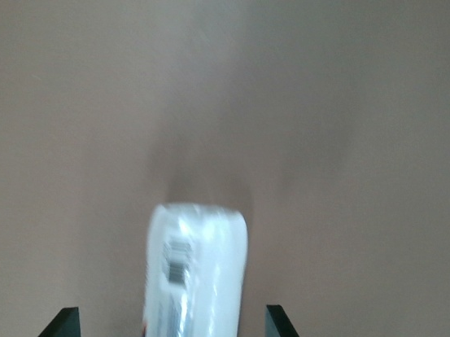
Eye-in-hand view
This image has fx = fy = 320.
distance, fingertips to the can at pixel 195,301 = 0.05 m
